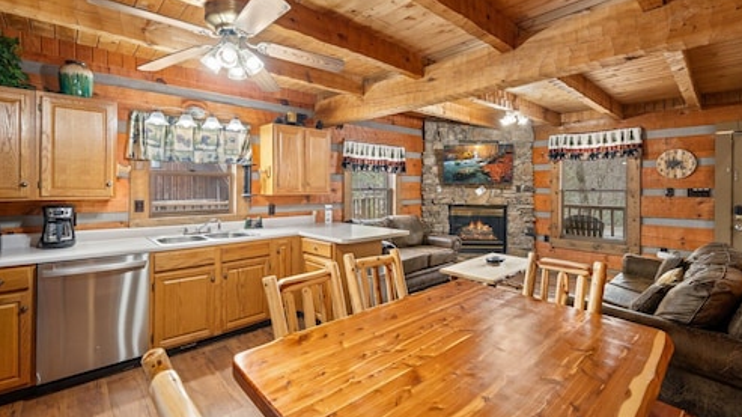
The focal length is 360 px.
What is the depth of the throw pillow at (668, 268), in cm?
341.2
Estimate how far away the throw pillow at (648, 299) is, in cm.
231.1
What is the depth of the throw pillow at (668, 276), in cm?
270.1
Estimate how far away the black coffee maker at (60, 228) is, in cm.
276.8
